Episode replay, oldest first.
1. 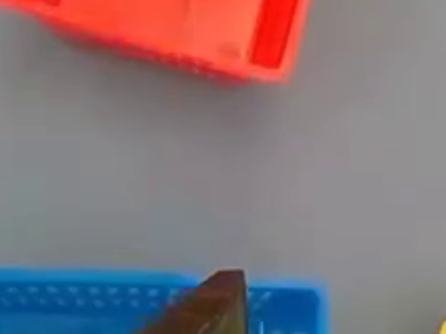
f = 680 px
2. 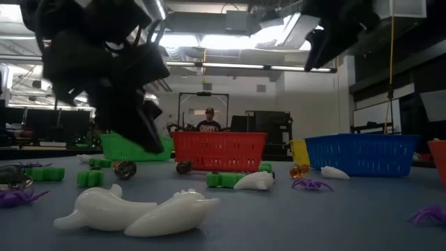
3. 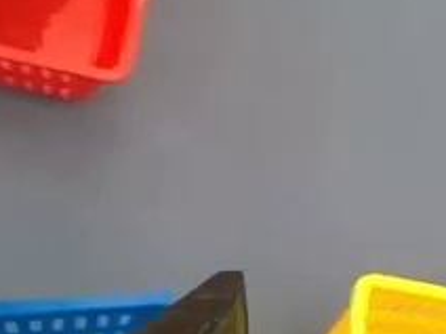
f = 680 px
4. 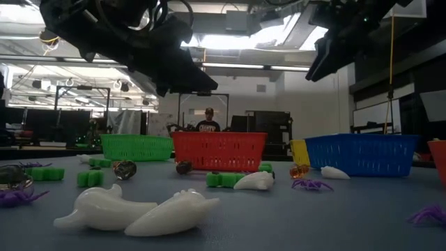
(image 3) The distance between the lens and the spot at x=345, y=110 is 0.327 m.
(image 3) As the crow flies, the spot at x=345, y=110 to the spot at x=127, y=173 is 0.109 m.
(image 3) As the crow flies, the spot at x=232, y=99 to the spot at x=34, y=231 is 0.103 m.
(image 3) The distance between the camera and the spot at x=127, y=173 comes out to 0.292 m.
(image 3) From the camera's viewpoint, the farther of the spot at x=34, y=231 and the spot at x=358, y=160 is the spot at x=358, y=160.
